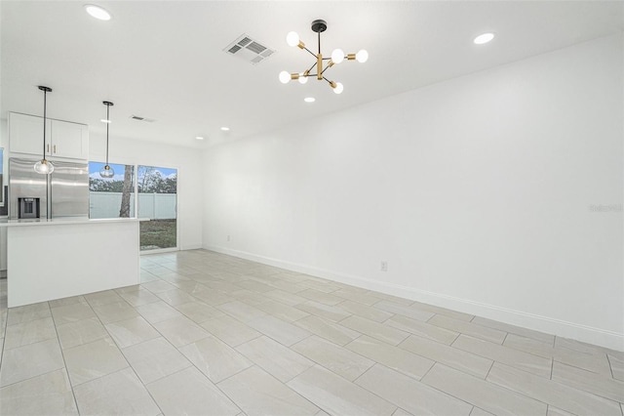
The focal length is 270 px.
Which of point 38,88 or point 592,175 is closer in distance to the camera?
point 592,175

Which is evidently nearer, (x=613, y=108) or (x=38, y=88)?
(x=613, y=108)

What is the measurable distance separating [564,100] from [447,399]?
291 centimetres

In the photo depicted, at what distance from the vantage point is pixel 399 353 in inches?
92.3

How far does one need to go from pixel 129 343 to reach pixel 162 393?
906 millimetres

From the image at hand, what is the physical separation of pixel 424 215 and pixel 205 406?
3.02m

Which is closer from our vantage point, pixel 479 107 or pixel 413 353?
pixel 413 353

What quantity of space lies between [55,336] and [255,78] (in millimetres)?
3379

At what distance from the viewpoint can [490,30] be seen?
94.6 inches

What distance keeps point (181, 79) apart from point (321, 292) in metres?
3.33

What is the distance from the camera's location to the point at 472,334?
105 inches

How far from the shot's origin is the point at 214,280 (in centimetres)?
448

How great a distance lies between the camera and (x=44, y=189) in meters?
4.93

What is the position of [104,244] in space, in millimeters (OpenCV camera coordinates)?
(-3028, 534, 3990)

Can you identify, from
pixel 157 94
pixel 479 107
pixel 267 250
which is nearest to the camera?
pixel 479 107

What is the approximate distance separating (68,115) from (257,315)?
4856 millimetres

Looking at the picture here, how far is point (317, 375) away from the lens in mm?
2027

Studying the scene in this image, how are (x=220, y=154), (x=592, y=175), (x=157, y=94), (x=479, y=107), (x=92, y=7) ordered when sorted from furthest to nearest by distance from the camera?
(x=220, y=154) → (x=157, y=94) → (x=479, y=107) → (x=592, y=175) → (x=92, y=7)

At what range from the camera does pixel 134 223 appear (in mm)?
4277

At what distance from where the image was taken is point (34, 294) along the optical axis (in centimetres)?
343

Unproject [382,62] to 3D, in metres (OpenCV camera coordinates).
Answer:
(0.76, -1.57, 2.95)

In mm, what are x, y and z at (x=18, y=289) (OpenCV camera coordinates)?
(-3581, 992, 3326)

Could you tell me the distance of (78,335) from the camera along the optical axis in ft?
8.54
